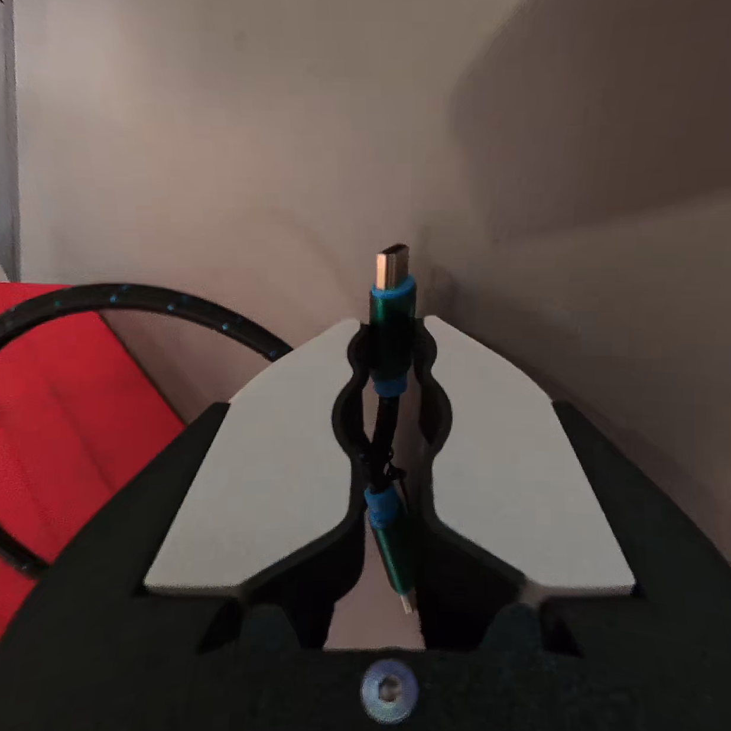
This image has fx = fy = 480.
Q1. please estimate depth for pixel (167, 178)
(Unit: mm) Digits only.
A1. 245

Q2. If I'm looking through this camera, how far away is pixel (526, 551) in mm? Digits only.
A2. 66

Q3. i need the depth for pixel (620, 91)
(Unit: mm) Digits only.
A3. 97

